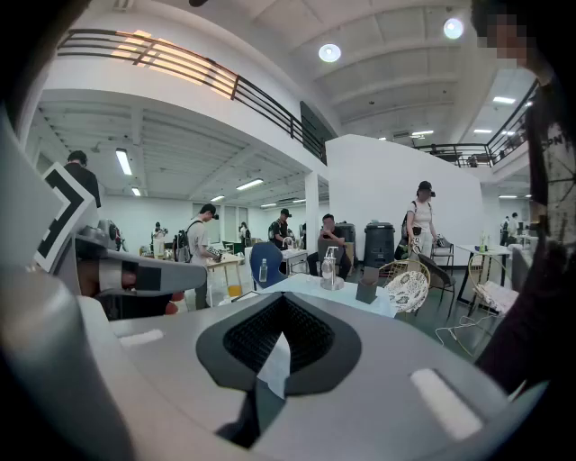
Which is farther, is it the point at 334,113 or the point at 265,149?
the point at 334,113

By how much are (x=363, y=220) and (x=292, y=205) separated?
3.327 meters

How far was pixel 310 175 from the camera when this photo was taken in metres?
3.091

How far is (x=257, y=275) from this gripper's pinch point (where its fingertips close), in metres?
1.448

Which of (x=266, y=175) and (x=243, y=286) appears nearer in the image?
(x=243, y=286)

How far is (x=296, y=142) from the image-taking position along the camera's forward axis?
2565mm

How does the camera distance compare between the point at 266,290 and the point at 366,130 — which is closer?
the point at 266,290

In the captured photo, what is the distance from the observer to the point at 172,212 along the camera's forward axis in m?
4.607

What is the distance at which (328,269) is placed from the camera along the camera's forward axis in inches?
23.54

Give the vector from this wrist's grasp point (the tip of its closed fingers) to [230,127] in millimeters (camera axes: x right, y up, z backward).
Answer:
(-726, 1375, -1387)

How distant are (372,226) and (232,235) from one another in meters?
5.044

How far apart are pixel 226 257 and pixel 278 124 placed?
277.0 cm

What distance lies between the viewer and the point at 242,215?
19.190 feet

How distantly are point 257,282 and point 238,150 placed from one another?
8.186 feet

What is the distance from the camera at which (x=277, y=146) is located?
212.6 cm

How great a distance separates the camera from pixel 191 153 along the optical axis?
226.8cm

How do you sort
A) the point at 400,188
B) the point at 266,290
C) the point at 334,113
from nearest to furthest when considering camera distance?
the point at 266,290 → the point at 400,188 → the point at 334,113

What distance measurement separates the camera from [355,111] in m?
4.086

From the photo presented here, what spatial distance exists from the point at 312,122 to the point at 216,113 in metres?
4.208

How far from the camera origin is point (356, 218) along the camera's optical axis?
305.4cm

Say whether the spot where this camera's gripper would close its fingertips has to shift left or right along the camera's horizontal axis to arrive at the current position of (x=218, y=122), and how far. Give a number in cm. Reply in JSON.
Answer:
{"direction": "left", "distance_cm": 84.5}

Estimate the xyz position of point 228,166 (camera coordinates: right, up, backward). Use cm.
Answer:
(-131.8, 138.7, -280.5)

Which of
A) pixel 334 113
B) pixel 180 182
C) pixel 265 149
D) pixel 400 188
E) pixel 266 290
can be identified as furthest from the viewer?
pixel 334 113

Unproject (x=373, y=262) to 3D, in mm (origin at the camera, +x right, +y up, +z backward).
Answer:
(1677, -675, -2306)

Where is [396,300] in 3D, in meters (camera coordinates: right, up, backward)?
(0.774, -0.514, -0.736)

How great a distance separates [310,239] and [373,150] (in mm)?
2707

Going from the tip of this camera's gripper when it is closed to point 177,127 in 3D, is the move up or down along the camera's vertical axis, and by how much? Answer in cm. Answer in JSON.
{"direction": "up", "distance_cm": 158.2}
